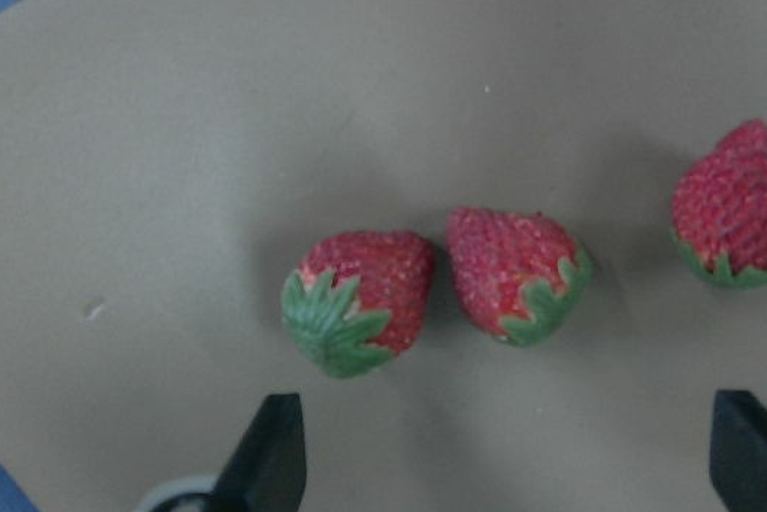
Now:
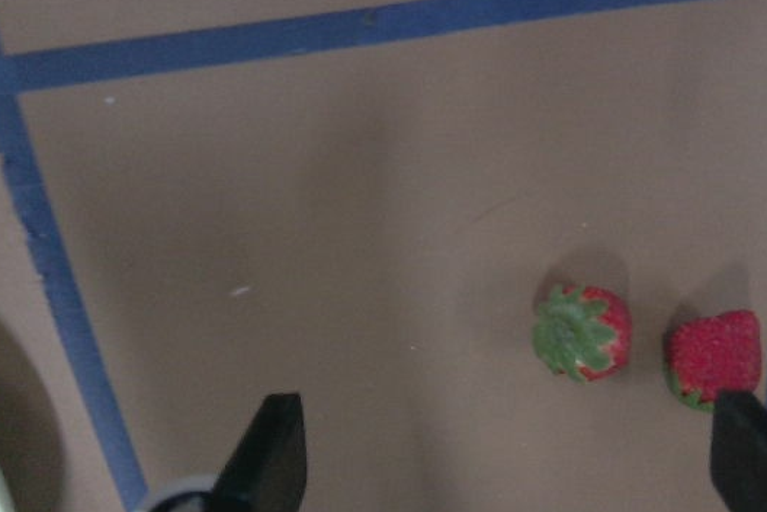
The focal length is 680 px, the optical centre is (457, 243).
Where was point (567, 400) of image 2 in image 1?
[569, 335]
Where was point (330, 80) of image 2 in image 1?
[82, 12]
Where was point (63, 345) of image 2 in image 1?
out of view
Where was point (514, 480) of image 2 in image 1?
[545, 463]
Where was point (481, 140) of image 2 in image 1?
[300, 22]
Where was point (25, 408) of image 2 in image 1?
out of view
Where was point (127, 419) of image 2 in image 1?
[30, 510]
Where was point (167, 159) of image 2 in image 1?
out of view
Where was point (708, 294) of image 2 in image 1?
[703, 130]
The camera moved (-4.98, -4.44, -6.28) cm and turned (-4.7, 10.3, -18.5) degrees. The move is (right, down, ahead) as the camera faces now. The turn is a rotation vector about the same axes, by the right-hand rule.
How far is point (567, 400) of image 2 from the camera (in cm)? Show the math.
In image 1: (569, 335)
Lens distortion: small
Corrected for the turn = (569, 335) rotated by (4.7, -10.3, 18.5) degrees = (422, 290)
Disparity in x = 422 - 567 = -145 px
Pixels from centre = 422 - 457 = -35 px
Depth = (focal length * move right - pixels from centre * move ahead) / disparity = (680 * (-4.98) - (-35) * (-6.28)) / (-145) = (-3386.4 - 219.8) / (-145) = -3606.2 / (-145) = 24.9 cm
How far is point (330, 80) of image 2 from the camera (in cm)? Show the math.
In image 1: (82, 12)
Lens distortion: small
Corrected for the turn = (82, 12) rotated by (4.7, -10.3, 18.5) degrees = (8, -232)
Disparity in x = 8 - 330 = -322 px
Pixels from centre = 8 - 457 = -449 px
Depth = (focal length * move right - pixels from centre * move ahead) / disparity = (680 * (-4.98) - (-449) * (-6.28)) / (-322) = (-3386.4 - 2819.72) / (-322) = -6206.12 / (-322) = 19.3 cm
